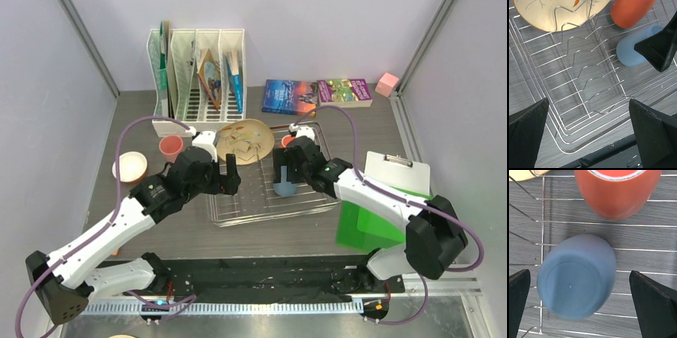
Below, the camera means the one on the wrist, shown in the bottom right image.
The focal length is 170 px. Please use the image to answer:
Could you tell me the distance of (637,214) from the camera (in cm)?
23.9

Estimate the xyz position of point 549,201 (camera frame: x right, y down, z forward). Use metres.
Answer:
(-0.064, -0.077, 0.250)

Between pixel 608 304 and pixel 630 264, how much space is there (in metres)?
0.067

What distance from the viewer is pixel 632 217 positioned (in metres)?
0.240

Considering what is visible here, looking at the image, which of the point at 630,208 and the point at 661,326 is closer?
the point at 661,326

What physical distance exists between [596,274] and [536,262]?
0.168 m

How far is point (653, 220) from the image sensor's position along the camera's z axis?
239 mm

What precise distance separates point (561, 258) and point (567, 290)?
0.023 m

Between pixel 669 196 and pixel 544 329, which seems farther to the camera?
pixel 544 329

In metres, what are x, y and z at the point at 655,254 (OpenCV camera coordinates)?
(0.086, 0.001, 0.243)

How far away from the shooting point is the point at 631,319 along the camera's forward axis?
256 mm

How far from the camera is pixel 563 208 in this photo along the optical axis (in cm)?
24.9

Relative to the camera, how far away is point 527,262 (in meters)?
0.263

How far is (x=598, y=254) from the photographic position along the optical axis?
0.133 meters

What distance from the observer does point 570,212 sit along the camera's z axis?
0.814 ft

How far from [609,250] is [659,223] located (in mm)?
102

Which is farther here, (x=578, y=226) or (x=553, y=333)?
(x=553, y=333)

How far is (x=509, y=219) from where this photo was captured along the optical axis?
0.258 meters

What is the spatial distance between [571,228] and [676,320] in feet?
0.649

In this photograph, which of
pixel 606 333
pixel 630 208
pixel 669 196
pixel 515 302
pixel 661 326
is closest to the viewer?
pixel 661 326

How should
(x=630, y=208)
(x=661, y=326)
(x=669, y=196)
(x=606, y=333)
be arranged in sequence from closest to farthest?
(x=661, y=326), (x=630, y=208), (x=669, y=196), (x=606, y=333)

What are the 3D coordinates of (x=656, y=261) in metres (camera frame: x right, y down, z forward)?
(0.087, 0.010, 0.244)

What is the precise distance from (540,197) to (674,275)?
222mm
